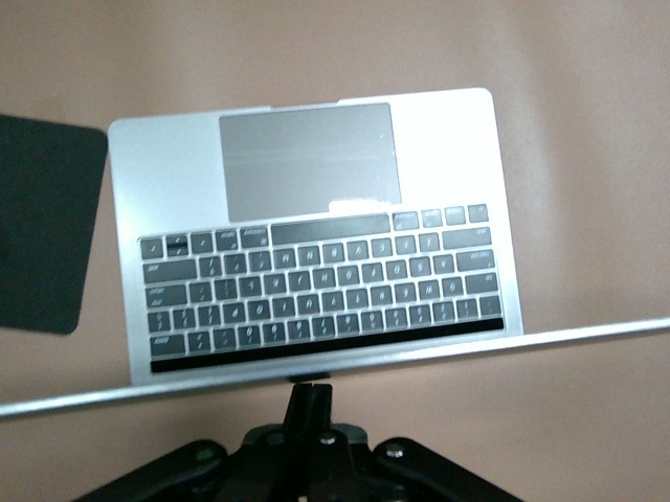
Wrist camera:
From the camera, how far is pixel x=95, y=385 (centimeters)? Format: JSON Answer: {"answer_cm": 30.3}
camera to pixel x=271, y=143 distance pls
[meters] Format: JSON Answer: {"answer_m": 0.316}
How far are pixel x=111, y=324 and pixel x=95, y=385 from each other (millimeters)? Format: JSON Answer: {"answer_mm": 47}
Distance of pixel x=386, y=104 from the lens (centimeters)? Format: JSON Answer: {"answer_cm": 32.4}
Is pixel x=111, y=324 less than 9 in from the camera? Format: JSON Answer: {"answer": false}
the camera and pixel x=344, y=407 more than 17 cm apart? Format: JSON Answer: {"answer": true}
